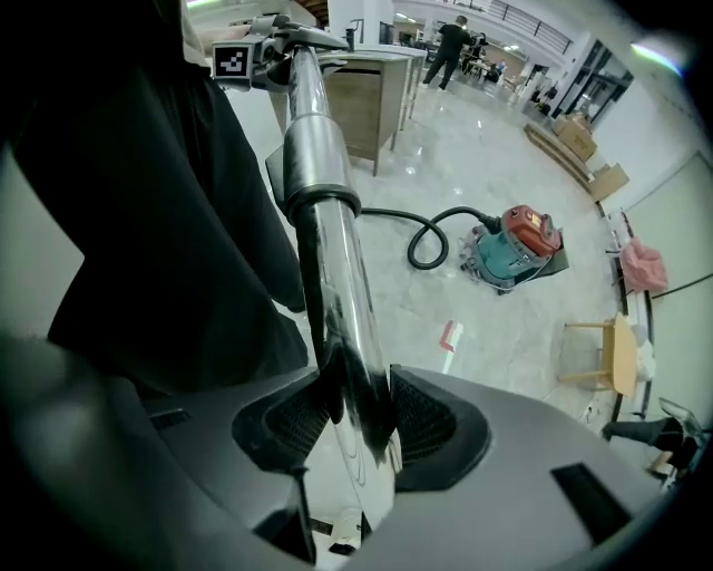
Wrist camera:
The estimated depth of the spot at 421,222 from the camera is 89.3 centimetres.
The estimated depth of the spot at 450,152 from the camera is 123.6 centimetres.
The estimated depth of the spot at 426,178 from the camera is 110.6 centimetres.
The estimated depth of the spot at 368,183 from the camera is 108.3 centimetres.
The estimated depth of the spot at 375,143 from the camera is 86.1 centimetres.
The estimated depth of the spot at 316,182 from the camera is 9.1 centimetres.
Measured point to point, the spot at 375,143 and the spot at 450,152 are 94.0 centimetres apart.
